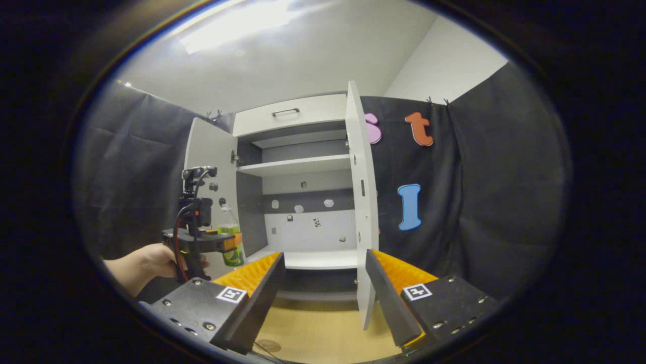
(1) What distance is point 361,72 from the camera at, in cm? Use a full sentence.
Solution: From where the picture was taken, point 361,72 is about 169.8 centimeters away.
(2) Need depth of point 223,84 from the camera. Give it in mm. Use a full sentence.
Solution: From the lens, point 223,84 is about 1404 millimeters away.
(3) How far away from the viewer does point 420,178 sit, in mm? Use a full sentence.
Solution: Point 420,178 is at a depth of 899 millimeters.
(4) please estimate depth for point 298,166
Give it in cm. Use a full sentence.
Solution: The camera is separated from point 298,166 by 66.5 centimeters.
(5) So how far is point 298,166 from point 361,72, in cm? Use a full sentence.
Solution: From point 298,166 to point 361,72 it is 210.8 centimeters.
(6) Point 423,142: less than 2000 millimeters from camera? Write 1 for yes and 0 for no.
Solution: 1
